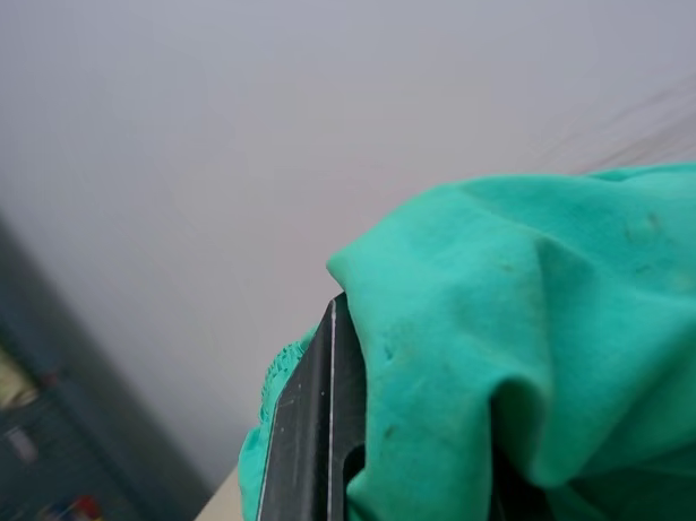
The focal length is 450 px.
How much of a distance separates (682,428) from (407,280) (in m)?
0.043

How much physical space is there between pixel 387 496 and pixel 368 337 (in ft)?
0.071

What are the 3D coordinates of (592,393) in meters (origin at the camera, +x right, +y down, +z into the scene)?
(0.033, 0.018, 0.060)

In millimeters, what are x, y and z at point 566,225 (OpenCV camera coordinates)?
(38, -6, 77)

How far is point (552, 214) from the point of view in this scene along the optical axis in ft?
0.257

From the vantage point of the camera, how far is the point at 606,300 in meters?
0.066

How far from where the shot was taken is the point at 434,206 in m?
0.083

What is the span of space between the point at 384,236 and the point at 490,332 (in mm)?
29

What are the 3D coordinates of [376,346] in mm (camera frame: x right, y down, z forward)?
(4, 12, 65)

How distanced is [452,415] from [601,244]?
0.040 m

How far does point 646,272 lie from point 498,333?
0.030m

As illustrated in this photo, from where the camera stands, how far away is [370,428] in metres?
0.061

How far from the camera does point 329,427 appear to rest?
64mm

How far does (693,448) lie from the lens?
2.54 inches

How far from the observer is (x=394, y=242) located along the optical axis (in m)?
0.079

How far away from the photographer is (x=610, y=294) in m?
0.066

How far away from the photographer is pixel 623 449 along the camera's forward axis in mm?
63

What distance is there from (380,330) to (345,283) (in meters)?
0.017
